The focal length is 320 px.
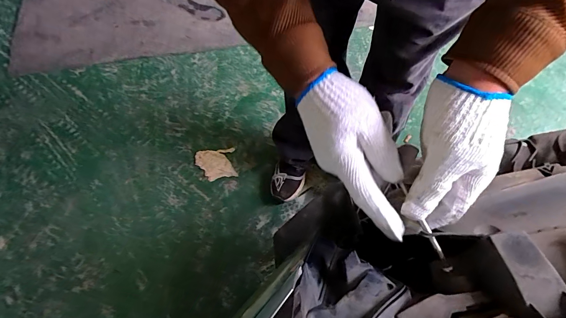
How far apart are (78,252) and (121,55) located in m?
0.760

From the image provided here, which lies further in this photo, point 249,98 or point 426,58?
point 249,98

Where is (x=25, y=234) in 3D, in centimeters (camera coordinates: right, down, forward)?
(-80.8, 23.6, 102.8)

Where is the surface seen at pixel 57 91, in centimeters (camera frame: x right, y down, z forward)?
(-85.8, -25.7, 123.4)

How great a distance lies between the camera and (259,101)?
47.84 inches

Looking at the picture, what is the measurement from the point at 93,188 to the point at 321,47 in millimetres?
1034

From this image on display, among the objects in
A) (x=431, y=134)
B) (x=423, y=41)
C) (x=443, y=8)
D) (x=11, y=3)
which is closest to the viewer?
(x=431, y=134)

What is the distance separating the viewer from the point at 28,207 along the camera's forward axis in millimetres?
1069

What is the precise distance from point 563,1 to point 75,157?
1.295 meters

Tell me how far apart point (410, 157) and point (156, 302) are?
2.818ft

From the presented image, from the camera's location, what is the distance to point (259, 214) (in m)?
1.036

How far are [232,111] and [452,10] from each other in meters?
0.835

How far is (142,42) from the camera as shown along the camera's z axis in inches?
51.24

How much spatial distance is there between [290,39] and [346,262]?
220mm

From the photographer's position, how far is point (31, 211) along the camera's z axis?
105.8 cm

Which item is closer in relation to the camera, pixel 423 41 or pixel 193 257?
pixel 423 41

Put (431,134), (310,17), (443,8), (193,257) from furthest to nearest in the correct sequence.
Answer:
1. (193,257)
2. (443,8)
3. (310,17)
4. (431,134)

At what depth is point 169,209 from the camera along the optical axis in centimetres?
104.8

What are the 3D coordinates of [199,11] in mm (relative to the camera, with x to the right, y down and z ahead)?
(-364, -642, 1401)

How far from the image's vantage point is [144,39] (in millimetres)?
1305

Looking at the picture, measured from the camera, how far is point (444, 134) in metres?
0.268

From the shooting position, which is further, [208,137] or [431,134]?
[208,137]

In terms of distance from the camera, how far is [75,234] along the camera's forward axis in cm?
101.3
